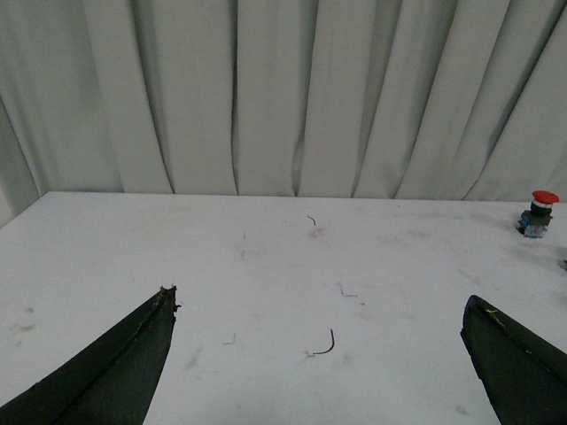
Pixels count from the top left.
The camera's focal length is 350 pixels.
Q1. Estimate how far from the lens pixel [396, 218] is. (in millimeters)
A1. Looks like 646 mm.

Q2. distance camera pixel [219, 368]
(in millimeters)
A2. It's about 366 mm away.

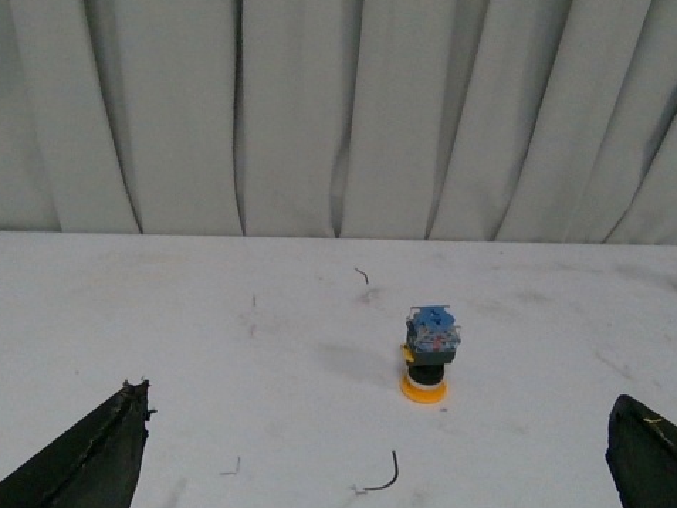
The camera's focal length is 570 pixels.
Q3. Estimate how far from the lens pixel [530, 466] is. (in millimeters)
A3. Looks like 412 mm.

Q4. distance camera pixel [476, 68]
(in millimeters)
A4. It's about 571 mm away.

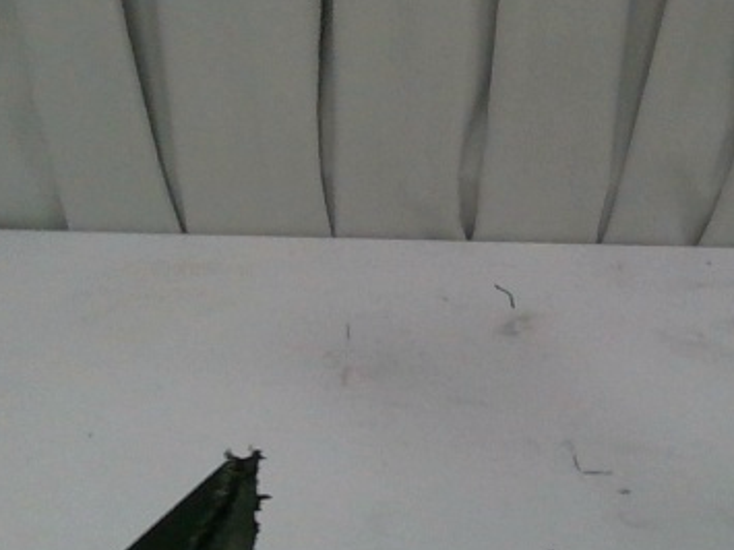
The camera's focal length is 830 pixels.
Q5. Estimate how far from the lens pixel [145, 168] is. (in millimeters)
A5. Looks like 659 mm.

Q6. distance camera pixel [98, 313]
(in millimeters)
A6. It's about 607 mm away.

